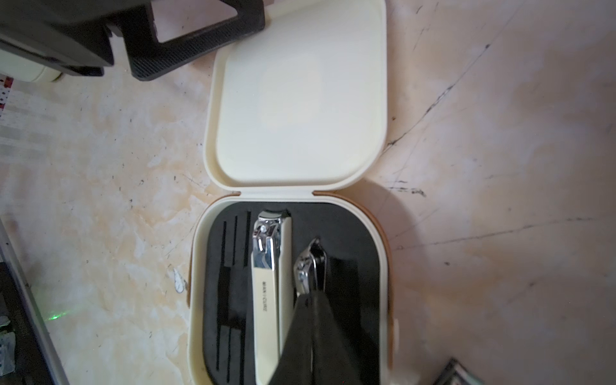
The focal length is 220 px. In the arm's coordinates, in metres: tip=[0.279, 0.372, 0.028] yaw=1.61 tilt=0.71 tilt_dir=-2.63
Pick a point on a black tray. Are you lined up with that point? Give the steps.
Black tray: pixel (346, 230)
Going straight down, the gripper lands at: (321, 300)
Offset right in the picture ≈ 0.016 m
Offset up in the picture ≈ 0.033 m
Picture right, in the arm's axes = (cos(yaw), sin(yaw)) = (cos(1.61), sin(1.61)) = (-0.039, 0.999)
Picture up, in the arm's axes = (-sin(yaw), cos(yaw)) = (-0.999, -0.039)
Move = offset right · picture right + offset up · picture up = 0.016 · (-0.039, 0.999) + 0.033 · (-0.999, -0.039) = (-0.034, 0.015) m
New position = tip + move = (0.279, 0.372) + (-0.034, 0.015) = (0.245, 0.387) m
Length of the move = √((-0.034)² + 0.015²) = 0.037 m
Lined up (within 0.02 m)? 0.037 ≥ 0.02, so no
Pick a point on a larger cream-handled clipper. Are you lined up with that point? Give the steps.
Larger cream-handled clipper: pixel (269, 276)
Going straight down, the gripper lands at: (321, 300)
Offset right in the picture ≈ -0.018 m
Offset up in the picture ≈ 0.014 m
Picture right, in the arm's axes = (cos(yaw), sin(yaw)) = (cos(1.61), sin(1.61)) = (-0.039, 0.999)
Picture up, in the arm's axes = (-sin(yaw), cos(yaw)) = (-0.999, -0.039)
Move = offset right · picture right + offset up · picture up = -0.018 · (-0.039, 0.999) + 0.014 · (-0.999, -0.039) = (-0.013, -0.019) m
New position = tip + move = (0.279, 0.372) + (-0.013, -0.019) = (0.266, 0.353) m
Length of the move = √((-0.013)² + (-0.019)²) = 0.023 m
Lined up (within 0.02 m)? 0.023 ≥ 0.02, so no
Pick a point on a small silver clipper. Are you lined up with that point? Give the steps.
Small silver clipper: pixel (308, 266)
Going straight down, the gripper lands at: (321, 300)
Offset right in the picture ≈ 0.000 m
Offset up in the picture ≈ 0.018 m
Picture right, in the arm's axes = (cos(yaw), sin(yaw)) = (cos(1.61), sin(1.61)) = (-0.039, 0.999)
Picture up, in the arm's axes = (-sin(yaw), cos(yaw)) = (-0.999, -0.039)
Move = offset right · picture right + offset up · picture up = 0.000 · (-0.039, 0.999) + 0.018 · (-0.999, -0.039) = (-0.018, -0.001) m
New position = tip + move = (0.279, 0.372) + (-0.018, -0.001) = (0.261, 0.371) m
Length of the move = √((-0.018)² + (-0.001)²) = 0.018 m
Lined up (within 0.02 m)? 0.018 < 0.02, so yes
